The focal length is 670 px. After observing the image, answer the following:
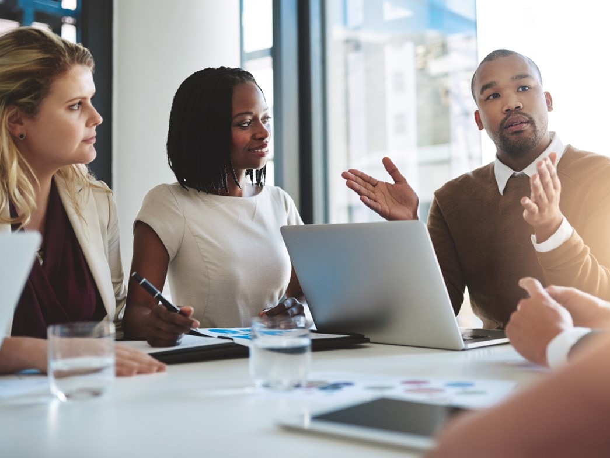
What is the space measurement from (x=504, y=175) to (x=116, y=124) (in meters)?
2.10

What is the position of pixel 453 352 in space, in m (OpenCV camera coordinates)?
(0.27, 0.23, 1.24)

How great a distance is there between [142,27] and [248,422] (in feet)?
9.77

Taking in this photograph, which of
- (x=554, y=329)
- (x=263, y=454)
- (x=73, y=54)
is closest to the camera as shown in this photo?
(x=263, y=454)

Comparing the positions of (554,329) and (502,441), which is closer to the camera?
(502,441)

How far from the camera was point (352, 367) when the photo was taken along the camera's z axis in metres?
1.09

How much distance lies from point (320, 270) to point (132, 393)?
1.92 ft

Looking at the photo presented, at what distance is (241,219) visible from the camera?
2101 mm

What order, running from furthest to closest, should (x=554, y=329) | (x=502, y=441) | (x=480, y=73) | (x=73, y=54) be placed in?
1. (x=480, y=73)
2. (x=73, y=54)
3. (x=554, y=329)
4. (x=502, y=441)

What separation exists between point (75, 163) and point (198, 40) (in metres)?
1.79

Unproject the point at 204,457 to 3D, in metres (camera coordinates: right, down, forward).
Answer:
(-0.09, 0.21, 0.61)

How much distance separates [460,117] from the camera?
2846mm

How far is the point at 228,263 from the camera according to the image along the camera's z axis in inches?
79.3

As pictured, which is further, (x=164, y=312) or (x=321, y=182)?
(x=321, y=182)

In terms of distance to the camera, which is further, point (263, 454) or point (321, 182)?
point (321, 182)

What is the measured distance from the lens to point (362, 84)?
332 centimetres

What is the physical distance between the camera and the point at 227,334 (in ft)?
4.81

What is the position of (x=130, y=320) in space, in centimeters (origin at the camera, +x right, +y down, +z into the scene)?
(-44, 23, 168)

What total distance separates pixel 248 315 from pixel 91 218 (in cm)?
56

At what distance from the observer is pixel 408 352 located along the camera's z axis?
4.08 ft

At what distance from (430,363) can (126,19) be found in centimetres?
281

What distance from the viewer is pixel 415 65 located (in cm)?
304

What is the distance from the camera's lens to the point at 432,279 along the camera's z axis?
1206mm
